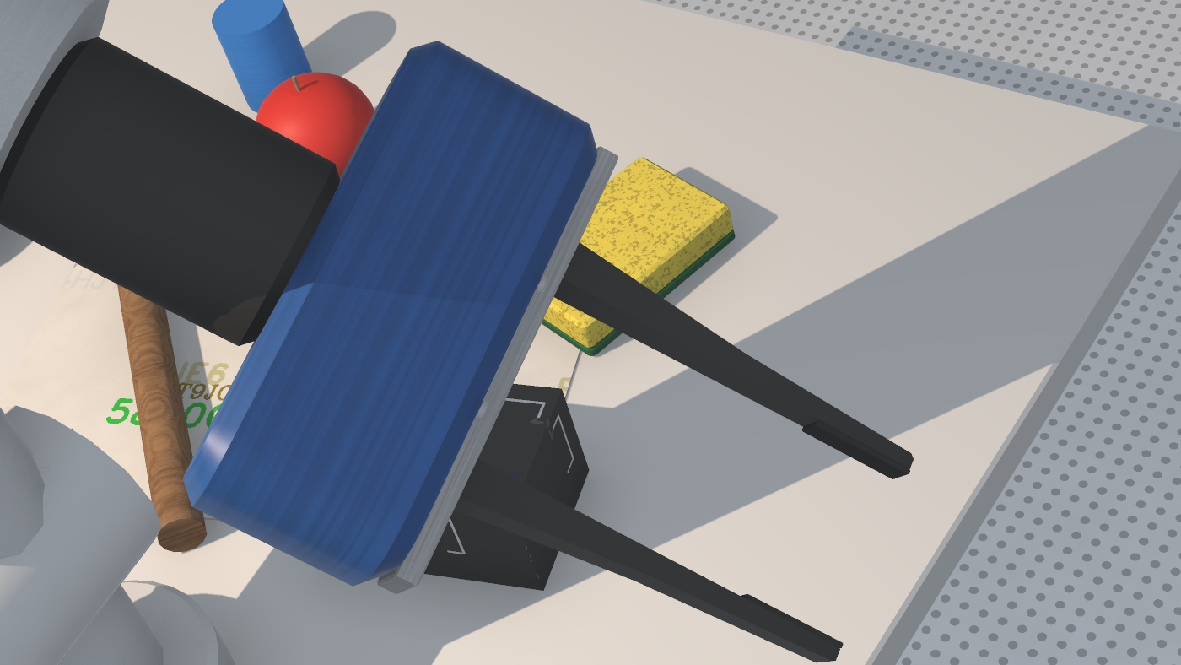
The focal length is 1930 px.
The 3D distance between the spot at pixel x=247, y=43 and the spot at pixel x=450, y=489 comes to 78 centimeters.
Of the two, the spot at pixel x=1142, y=592 and the cylinder at x=259, y=45, the one nearest the camera is the cylinder at x=259, y=45.
The picture puts the spot at pixel x=788, y=451 at a depth of 95 centimeters.
Measured from the camera, the spot at pixel x=450, y=489 is 45 centimeters away.
Measured from the camera, the farther of the spot at pixel x=247, y=43 and the spot at pixel x=541, y=456 is the spot at pixel x=247, y=43.
Going straight from the cylinder at x=259, y=45 to the spot at pixel x=541, y=456 covers 41 centimeters.
The spot at pixel x=158, y=543 appears at a camera distance of 100 centimeters.
Along the camera's viewing axis, the spot at pixel x=837, y=477 is 93 centimeters out.
